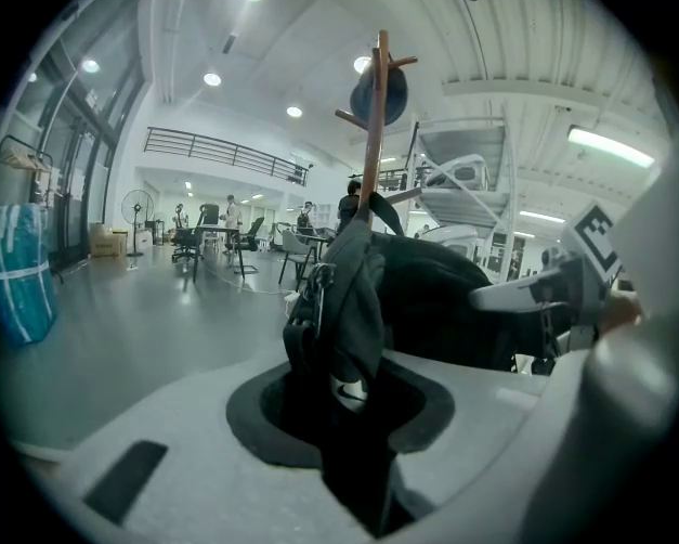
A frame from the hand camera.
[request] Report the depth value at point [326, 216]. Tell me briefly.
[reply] In this image, the depth of point [326, 216] is roughly 529 cm.
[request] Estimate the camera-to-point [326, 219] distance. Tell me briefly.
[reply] From where the picture was taken, point [326, 219] is about 527 cm away.
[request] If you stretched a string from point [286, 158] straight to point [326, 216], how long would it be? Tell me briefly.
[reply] The distance of point [286, 158] from point [326, 216] is about 301 cm.
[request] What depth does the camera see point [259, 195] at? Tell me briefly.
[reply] The distance from the camera to point [259, 195] is 522 cm.
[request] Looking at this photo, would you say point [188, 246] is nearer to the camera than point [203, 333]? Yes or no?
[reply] no
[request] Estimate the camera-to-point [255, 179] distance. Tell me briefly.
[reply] From the viewpoint of this photo, point [255, 179] is 479 cm away.
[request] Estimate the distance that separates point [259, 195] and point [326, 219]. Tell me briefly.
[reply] The segment joining point [259, 195] and point [326, 219] has a length of 267 cm.
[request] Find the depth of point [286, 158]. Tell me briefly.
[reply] From the viewpoint of this photo, point [286, 158] is 540 cm away.
